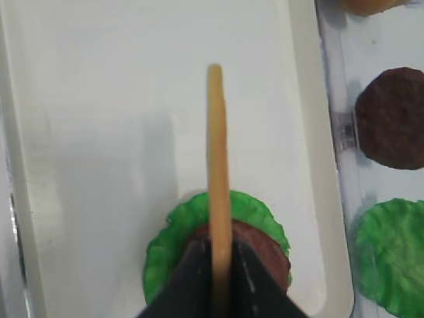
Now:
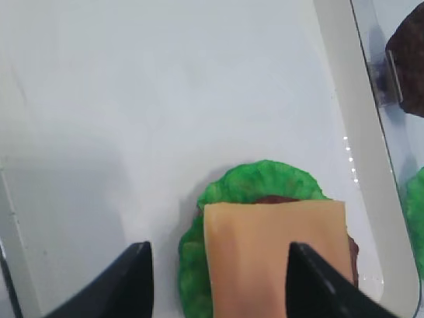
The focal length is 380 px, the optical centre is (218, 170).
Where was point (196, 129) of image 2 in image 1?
[177, 158]
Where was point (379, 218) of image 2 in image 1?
[328, 243]
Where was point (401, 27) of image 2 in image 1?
[369, 87]
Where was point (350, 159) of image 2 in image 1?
[310, 192]
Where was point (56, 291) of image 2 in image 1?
[56, 270]
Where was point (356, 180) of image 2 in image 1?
[313, 209]
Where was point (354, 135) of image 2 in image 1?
[315, 173]
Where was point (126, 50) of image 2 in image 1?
[130, 95]
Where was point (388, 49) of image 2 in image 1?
[357, 103]
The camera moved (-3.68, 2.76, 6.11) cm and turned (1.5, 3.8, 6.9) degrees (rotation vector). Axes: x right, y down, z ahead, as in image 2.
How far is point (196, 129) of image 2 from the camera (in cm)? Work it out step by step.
Match in image 1: (177, 158)
Lens distortion: small
Corrected for the turn = (177, 158) rotated by (-1.5, -3.8, -6.9) degrees = (151, 174)
Shift in x = 151 - 196 = -45 px
Pixels from centre = 151 - 218 = -67 px
Depth = (focal length · move right - pixels from centre · move ahead) / shift = (380 · (-3.68) - (-67) · 6.11) / (-45) = (-1398.4 - (-409.37)) / (-45) = -989.03 / (-45) = 22.0 cm
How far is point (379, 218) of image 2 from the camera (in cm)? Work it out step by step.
Match in image 1: (328, 243)
Lens distortion: small
Corrected for the turn = (328, 243) rotated by (-1.5, -3.8, -6.9) degrees = (310, 240)
Shift in x = 310 - 379 = -69 px
Pixels from centre = 310 - 218 = 92 px
Depth = (focal length · move right - pixels from centre · move ahead) / shift = (380 · (-3.68) - 92 · 6.11) / (-69) = (-1398.4 - 562.12) / (-69) = -1960.52 / (-69) = 28.4 cm
